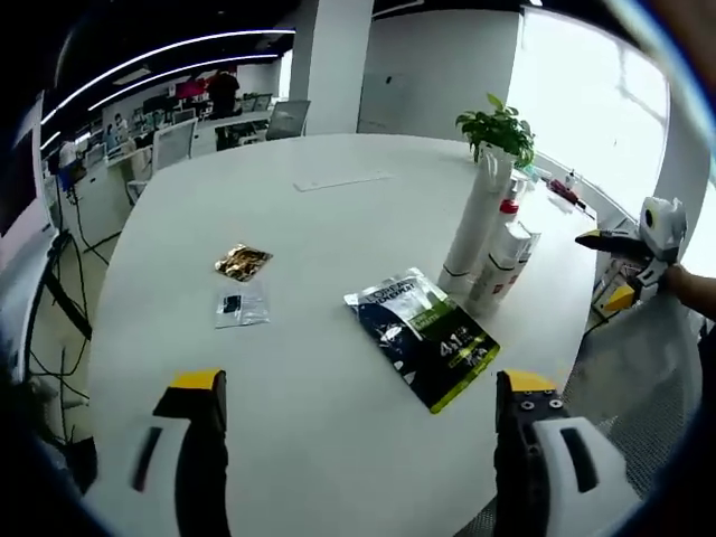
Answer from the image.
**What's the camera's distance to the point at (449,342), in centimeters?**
About 23.3 centimeters from the camera.

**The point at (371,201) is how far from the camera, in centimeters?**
Close to 46.5 centimeters.

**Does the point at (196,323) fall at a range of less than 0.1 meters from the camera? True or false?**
False

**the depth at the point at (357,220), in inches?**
The camera is 15.8 inches from the point at (357,220).

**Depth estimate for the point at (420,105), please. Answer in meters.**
Looks like 2.444 meters.

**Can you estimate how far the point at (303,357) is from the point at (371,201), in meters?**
Around 0.344 meters, point to point.

